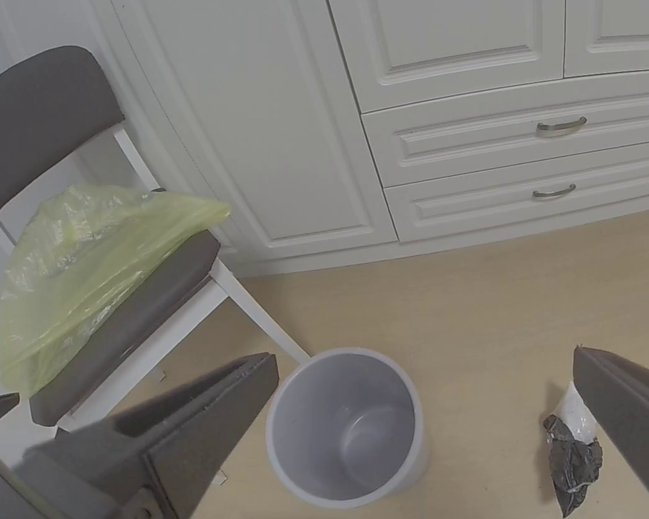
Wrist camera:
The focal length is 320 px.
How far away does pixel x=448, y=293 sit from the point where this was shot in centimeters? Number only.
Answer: 76.6
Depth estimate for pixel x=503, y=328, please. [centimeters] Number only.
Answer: 65.0
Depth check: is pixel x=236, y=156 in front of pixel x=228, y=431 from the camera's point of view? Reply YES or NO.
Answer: NO.
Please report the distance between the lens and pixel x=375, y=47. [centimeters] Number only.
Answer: 46.6
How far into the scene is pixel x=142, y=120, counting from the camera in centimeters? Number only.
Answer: 65.9
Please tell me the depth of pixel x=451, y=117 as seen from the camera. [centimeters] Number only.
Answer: 53.5
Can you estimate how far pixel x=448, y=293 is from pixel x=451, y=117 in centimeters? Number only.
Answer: 42.9
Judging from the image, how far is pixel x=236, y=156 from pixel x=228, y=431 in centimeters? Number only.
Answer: 68.7
